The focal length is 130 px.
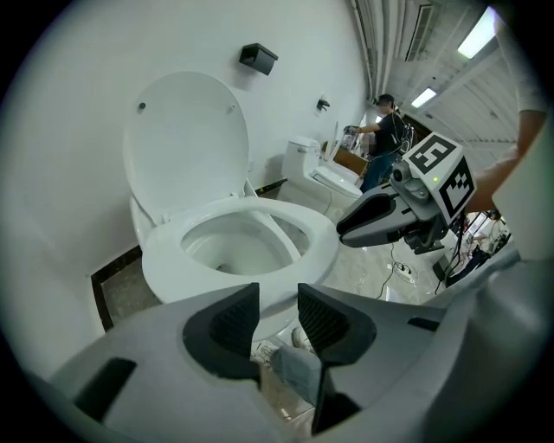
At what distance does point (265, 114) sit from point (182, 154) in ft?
2.577

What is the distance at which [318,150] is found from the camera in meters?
1.133

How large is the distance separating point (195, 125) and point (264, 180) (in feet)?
3.390

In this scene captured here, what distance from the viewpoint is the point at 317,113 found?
1.306m

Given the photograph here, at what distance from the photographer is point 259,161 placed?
3.510 ft

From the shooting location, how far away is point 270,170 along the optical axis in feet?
4.221

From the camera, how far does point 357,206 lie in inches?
7.42

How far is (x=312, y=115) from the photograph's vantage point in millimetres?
1259

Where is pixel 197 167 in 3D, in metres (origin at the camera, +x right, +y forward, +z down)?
(-0.239, 0.350, -0.164)

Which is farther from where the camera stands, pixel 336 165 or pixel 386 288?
pixel 336 165

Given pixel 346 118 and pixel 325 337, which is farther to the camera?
pixel 346 118

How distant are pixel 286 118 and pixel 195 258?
1.253m

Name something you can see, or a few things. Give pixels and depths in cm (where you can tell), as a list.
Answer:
- black box [257,58]
- lid [187,139]: 29.0 cm

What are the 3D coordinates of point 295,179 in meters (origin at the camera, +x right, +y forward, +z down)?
(0.175, 1.131, -0.369)

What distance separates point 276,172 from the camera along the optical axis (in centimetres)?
140.7

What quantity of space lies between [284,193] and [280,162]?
13.83 inches

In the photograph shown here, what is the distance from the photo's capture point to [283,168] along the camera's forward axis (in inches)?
45.67

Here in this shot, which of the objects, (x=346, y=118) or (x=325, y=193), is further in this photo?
(x=346, y=118)
